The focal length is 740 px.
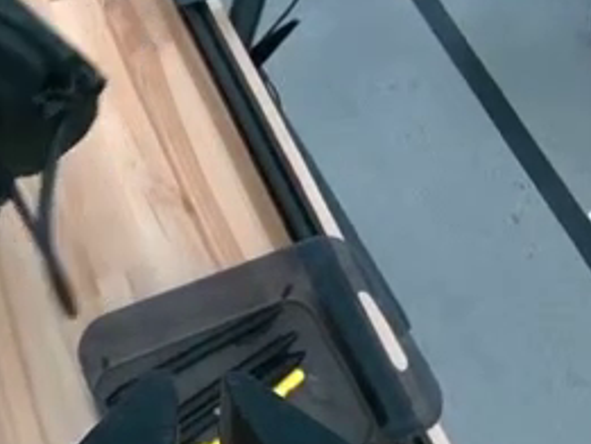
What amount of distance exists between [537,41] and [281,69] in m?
0.683

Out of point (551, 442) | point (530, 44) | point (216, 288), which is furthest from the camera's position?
point (530, 44)

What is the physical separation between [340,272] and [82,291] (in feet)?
0.599

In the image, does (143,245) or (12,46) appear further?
(143,245)

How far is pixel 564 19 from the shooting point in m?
2.122

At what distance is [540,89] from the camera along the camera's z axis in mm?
1978

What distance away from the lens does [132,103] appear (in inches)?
24.04

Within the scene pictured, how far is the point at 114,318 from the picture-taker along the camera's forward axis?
0.437 m

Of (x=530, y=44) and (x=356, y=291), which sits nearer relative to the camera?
(x=356, y=291)

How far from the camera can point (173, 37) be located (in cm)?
65.6

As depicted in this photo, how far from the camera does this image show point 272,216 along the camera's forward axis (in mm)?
596

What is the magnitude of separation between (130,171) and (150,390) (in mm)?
500

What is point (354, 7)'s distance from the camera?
196.2 centimetres

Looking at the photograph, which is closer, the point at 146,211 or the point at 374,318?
the point at 374,318

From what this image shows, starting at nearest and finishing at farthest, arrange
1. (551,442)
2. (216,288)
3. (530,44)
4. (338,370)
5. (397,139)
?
(216,288) → (338,370) → (551,442) → (397,139) → (530,44)

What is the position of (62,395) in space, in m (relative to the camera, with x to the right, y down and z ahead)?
(-0.158, 0.118, 0.477)

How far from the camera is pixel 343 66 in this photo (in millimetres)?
1854

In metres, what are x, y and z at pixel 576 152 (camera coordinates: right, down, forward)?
(0.632, -0.154, 1.904)

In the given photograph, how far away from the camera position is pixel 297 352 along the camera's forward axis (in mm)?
534

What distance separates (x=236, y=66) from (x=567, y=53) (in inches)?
63.55

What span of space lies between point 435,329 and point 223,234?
1068mm

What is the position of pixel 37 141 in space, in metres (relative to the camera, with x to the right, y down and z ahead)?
(-0.117, -0.037, 0.322)

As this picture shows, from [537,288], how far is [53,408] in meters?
1.383
